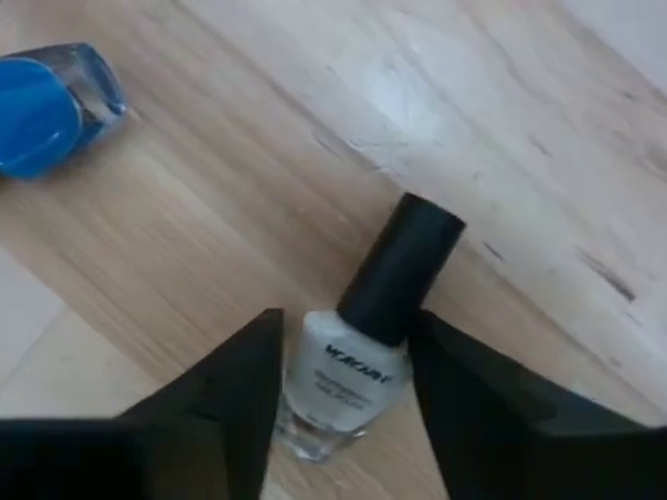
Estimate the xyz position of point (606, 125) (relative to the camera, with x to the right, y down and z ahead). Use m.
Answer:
(0.059, -0.027, 0.101)

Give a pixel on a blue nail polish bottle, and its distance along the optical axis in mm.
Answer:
(34, 103), 92 mm

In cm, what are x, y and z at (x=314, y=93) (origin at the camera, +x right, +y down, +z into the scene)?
(-0.5, -3.6, 10.3)

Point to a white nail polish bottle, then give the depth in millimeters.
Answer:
(336, 375), 90 millimeters

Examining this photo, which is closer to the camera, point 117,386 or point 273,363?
point 273,363

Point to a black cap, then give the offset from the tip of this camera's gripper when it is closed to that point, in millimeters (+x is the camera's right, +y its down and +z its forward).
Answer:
[406, 271], offset (11, -15, -22)

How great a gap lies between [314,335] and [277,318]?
1.2 cm

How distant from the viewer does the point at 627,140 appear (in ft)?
0.334

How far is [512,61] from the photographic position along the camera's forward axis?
10.1 centimetres

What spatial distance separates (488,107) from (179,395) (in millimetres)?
86

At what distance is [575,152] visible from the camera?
0.102m

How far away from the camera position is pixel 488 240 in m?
0.105

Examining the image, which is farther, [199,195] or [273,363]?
[199,195]

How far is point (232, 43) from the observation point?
4.05 inches

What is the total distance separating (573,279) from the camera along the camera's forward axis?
0.346 feet

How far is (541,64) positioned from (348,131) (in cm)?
4.4

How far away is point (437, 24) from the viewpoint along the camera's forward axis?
10.1cm

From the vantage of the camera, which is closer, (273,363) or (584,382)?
(273,363)

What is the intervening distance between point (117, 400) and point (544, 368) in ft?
0.351

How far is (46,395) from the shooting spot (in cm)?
11.5
